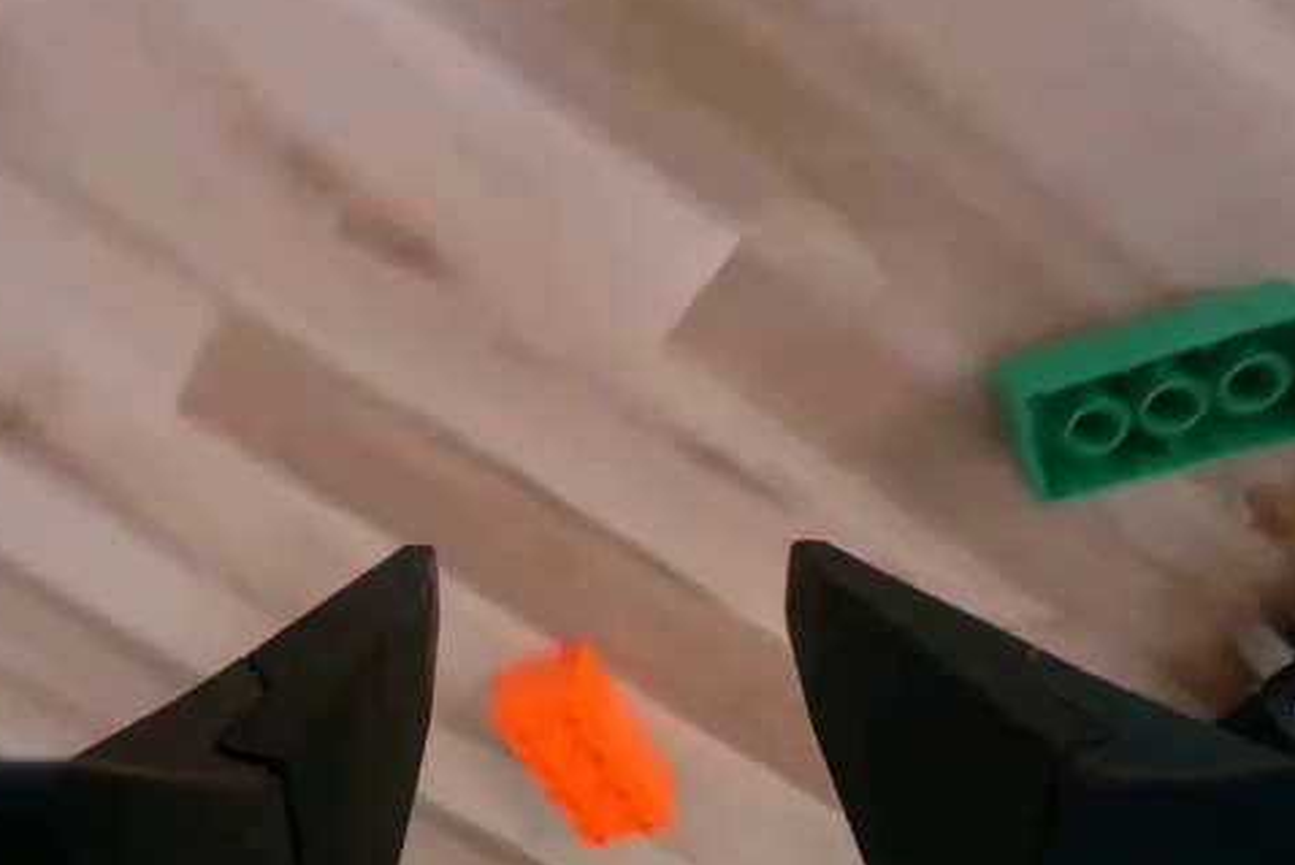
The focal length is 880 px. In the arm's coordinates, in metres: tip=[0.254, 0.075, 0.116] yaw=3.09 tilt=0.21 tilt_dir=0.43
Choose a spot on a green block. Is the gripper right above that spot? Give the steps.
Green block: pixel (1147, 399)
Going straight down, the gripper lands at: (674, 280)
Error right in the image ≈ 0.110 m
Error up in the image ≈ -0.017 m
Image right, in the arm's axes = (cos(yaw), sin(yaw)) = (cos(3.09), sin(3.09)) = (-0.999, 0.052)
Image up, in the arm's axes = (-sin(yaw), cos(yaw)) = (-0.052, -0.999)
Move = error right · image right + error up · image up = 0.110 · (-0.999, 0.052) + (-0.017) · (-0.052, -0.999) = (-0.109, 0.023) m
New position = tip + move = (0.254, 0.075) + (-0.109, 0.023) = (0.145, 0.098) m
Distance to move = √((-0.109)² + 0.023²) = 0.111 m
Lined up (within 0.02 m)? 0.111 ≥ 0.02, so no
